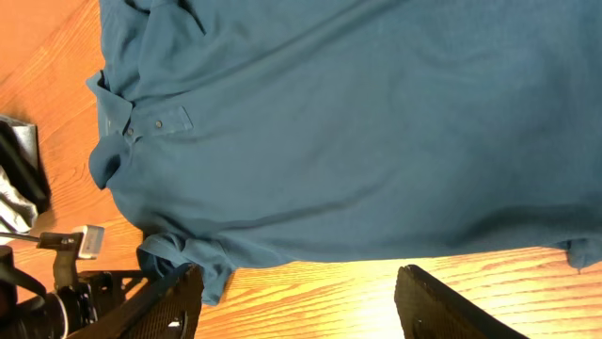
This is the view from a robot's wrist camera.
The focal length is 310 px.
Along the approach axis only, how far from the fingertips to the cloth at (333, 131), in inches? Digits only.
10.7
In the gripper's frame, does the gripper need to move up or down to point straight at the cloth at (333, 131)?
down
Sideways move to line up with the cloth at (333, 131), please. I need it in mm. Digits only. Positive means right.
+39
